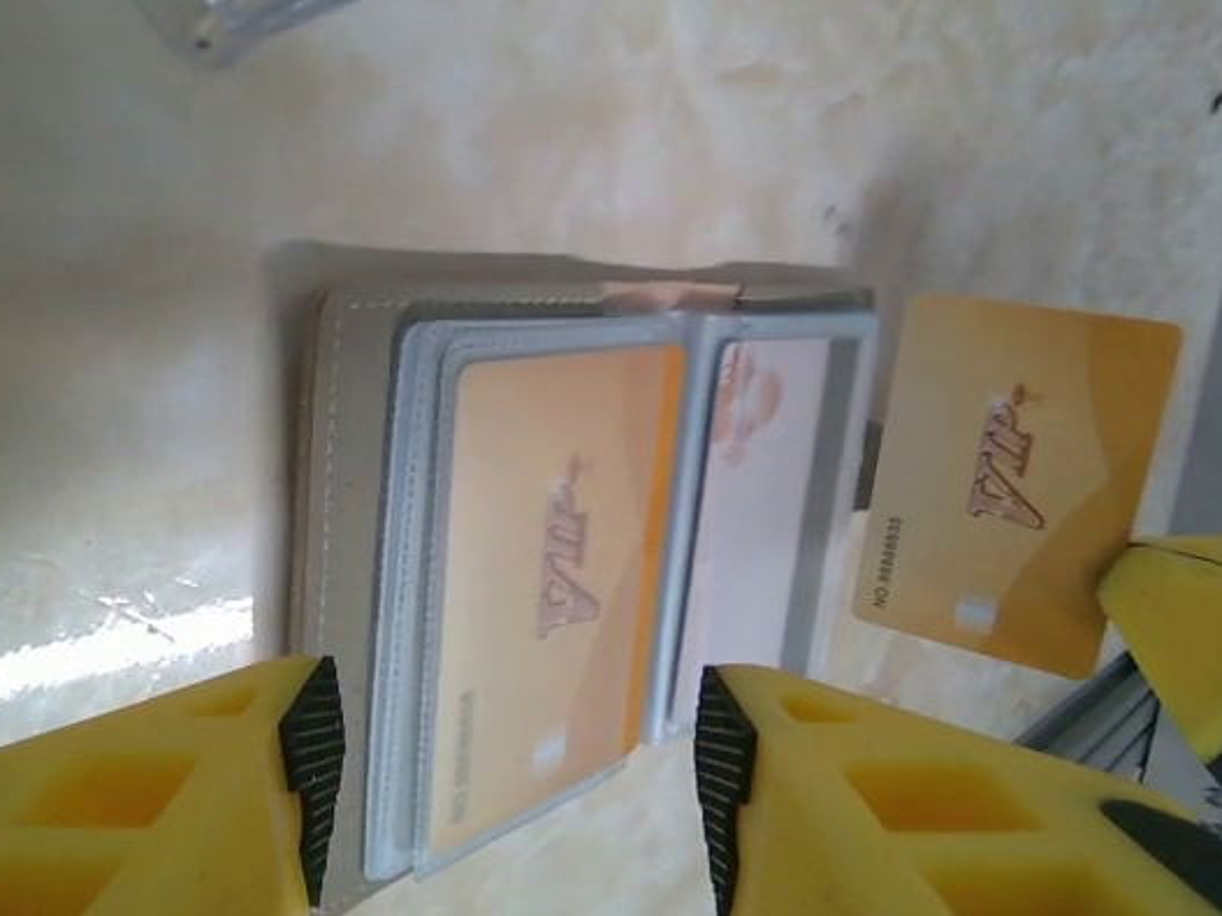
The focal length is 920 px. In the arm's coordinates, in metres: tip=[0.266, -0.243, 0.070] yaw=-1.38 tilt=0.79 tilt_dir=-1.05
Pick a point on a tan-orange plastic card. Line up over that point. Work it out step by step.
Tan-orange plastic card: at (1012, 481)
Going straight down, the gripper lands at: (256, 542)
Gap right in the picture ≈ 0.164 m
Gap up in the picture ≈ -0.016 m (as if seen from straight overhead; perspective puts the point's pixel above the landing spot)
Picture right, in the arm's axes = (cos(yaw), sin(yaw)) = (cos(-1.38), sin(-1.38)) = (0.190, -0.982)
Picture up, in the arm's axes = (-sin(yaw), cos(yaw)) = (0.982, 0.190)
Move = gap right × picture right + gap up × picture up = 0.164 × (0.190, -0.982) + (-0.016) × (0.982, 0.190) = (0.015, -0.164) m
Goal = tip + move = (0.266, -0.243) + (0.015, -0.164) = (0.281, -0.407) m
Distance to move = √(0.015² + (-0.164)²) = 0.165 m
Lined up before the move (within 0.02 m)? 0.165 ≥ 0.02, so no
